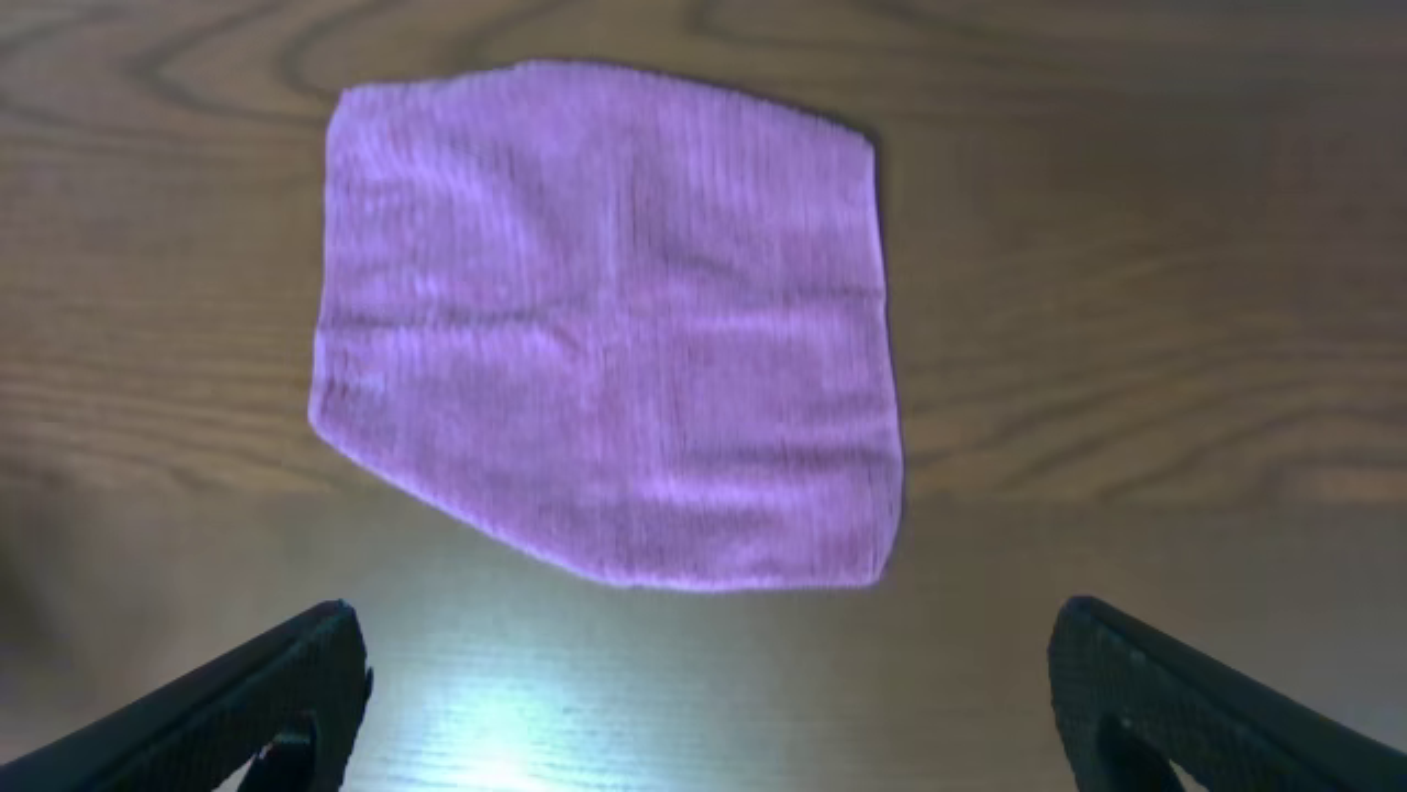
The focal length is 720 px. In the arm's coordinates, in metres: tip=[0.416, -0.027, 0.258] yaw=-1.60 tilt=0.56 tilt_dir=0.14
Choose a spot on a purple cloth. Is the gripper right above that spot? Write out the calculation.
Purple cloth: at (603, 372)
Where the gripper would land: (755, 527)
Offset right in the picture ≈ -0.078 m
Offset up in the picture ≈ 0.079 m
Picture right, in the arm's axes = (cos(yaw), sin(yaw)) = (cos(-1.60), sin(-1.60)) = (-0.029, -1.000)
Picture up, in the arm's axes = (-sin(yaw), cos(yaw)) = (1.000, -0.029)
Move = offset right × picture right + offset up × picture up = -0.078 × (-0.029, -1.000) + 0.079 × (1.000, -0.029) = (0.081, 0.076) m
New position = tip + move = (0.416, -0.027) + (0.081, 0.076) = (0.497, 0.049) m
Distance to move = √(0.081² + 0.076²) = 0.111 m
Lined up (within 0.02 m)? 0.111 ≥ 0.02, so no
